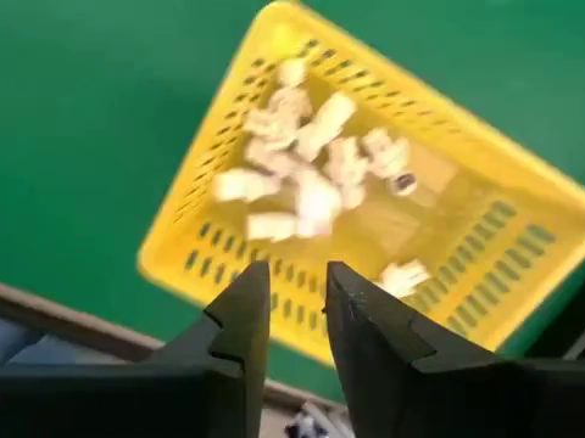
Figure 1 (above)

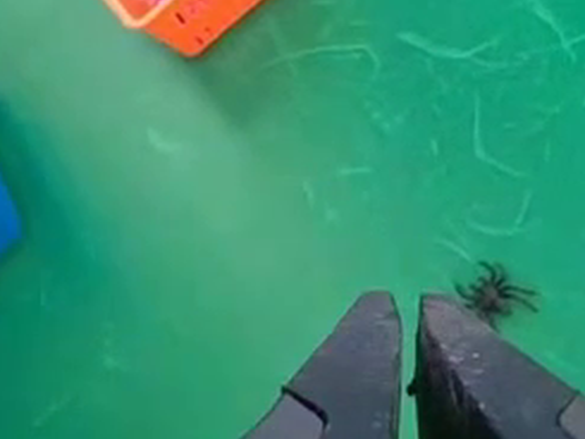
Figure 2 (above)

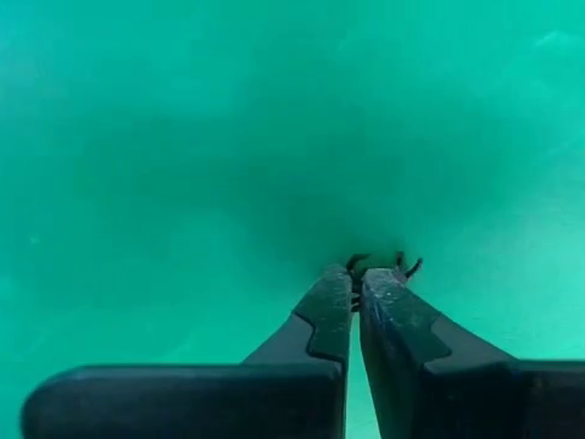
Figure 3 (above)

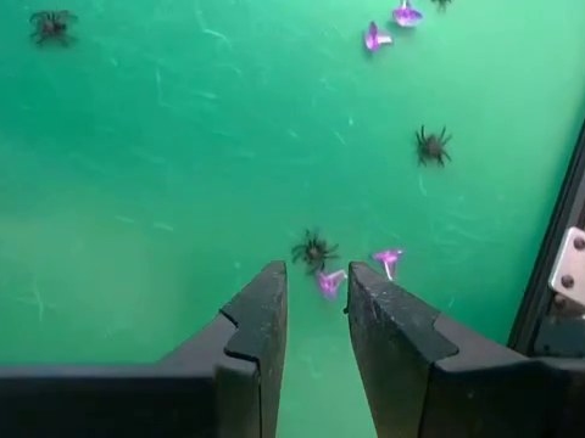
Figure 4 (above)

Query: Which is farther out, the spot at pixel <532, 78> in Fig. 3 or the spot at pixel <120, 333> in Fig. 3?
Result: spot at pixel <120, 333> in Fig. 3
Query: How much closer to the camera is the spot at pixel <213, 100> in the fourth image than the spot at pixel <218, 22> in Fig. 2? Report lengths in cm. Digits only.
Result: 10.6
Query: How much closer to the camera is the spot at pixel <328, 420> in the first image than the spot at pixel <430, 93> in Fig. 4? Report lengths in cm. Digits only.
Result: 5.5
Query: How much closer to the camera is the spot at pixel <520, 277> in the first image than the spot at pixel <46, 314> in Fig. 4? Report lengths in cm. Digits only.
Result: 7.5
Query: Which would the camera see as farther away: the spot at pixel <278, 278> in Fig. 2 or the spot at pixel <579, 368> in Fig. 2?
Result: spot at pixel <278, 278> in Fig. 2
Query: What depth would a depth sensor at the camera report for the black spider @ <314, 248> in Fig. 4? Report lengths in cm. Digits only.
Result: 28.5
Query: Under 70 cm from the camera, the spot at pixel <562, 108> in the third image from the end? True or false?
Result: True
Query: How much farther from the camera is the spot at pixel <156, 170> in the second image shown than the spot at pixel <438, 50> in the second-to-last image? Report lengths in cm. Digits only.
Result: 31.5
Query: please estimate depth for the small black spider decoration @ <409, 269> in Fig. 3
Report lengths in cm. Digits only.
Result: 10.8
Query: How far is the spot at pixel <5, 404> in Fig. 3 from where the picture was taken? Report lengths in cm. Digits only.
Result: 12.5
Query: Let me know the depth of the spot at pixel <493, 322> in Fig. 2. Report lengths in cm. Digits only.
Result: 31.7
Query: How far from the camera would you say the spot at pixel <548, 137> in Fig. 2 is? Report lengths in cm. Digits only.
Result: 33.5
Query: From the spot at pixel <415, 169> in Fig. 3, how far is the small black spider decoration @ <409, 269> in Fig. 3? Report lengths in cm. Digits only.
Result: 2.9
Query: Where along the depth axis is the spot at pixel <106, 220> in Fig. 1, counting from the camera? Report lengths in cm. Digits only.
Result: 20.7
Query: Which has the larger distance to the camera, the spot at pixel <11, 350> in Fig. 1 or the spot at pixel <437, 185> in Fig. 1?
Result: spot at pixel <11, 350> in Fig. 1
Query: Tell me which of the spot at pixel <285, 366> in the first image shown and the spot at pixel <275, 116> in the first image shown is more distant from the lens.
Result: spot at pixel <285, 366> in the first image shown
